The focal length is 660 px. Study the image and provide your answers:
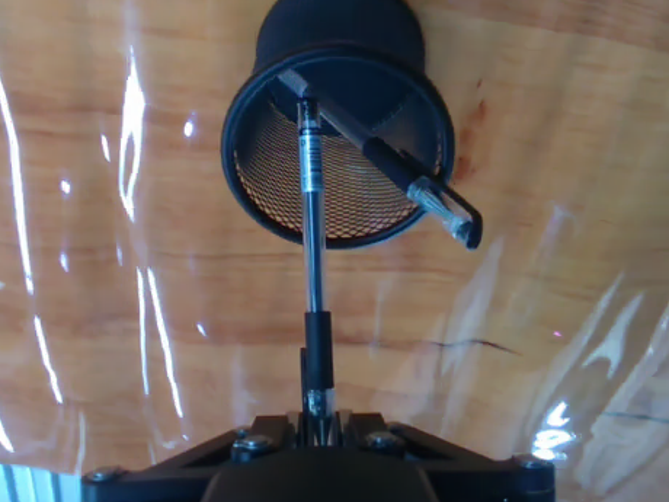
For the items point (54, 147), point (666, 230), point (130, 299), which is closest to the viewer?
point (54, 147)

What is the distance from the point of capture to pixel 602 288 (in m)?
0.418

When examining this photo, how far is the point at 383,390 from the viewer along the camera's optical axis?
19.09 inches

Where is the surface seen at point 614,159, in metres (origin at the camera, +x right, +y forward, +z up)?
(0.152, 0.359, 0.050)

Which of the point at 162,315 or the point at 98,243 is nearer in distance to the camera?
the point at 98,243

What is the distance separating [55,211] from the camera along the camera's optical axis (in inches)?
15.27

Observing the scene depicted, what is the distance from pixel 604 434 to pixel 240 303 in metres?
0.299

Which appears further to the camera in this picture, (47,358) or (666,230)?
(47,358)

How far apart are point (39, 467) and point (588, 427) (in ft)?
1.465

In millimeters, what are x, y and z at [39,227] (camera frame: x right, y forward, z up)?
(-177, 395, 14)

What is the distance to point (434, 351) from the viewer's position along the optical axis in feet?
1.499

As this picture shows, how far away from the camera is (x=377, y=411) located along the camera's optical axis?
49.8 centimetres

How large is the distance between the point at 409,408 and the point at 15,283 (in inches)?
11.36

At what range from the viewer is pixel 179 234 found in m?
0.398

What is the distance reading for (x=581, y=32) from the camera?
315 millimetres

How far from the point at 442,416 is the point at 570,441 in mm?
106

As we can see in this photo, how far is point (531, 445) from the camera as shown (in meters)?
0.521

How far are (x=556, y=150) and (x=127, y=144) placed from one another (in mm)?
233

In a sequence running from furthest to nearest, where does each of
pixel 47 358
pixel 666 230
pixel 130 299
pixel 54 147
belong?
pixel 47 358 > pixel 130 299 > pixel 666 230 > pixel 54 147

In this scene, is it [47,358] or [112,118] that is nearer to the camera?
[112,118]

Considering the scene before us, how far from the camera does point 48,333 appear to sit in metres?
0.454

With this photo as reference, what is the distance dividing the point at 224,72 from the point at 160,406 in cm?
28.1

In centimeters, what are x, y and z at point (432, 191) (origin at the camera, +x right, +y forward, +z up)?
(3.8, 25.3, 2.3)
